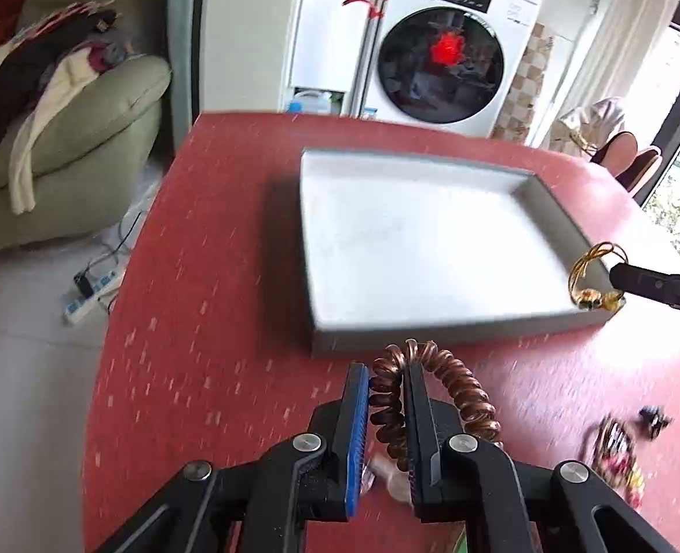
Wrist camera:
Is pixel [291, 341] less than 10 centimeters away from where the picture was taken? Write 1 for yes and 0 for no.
0

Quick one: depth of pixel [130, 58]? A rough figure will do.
approx. 78 centimeters

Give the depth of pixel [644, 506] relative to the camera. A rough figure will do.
approx. 16 centimeters

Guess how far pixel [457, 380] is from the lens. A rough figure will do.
approx. 12 centimeters

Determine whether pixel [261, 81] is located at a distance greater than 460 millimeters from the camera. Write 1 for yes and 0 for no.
1

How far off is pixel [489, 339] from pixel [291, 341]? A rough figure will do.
approx. 15 centimeters

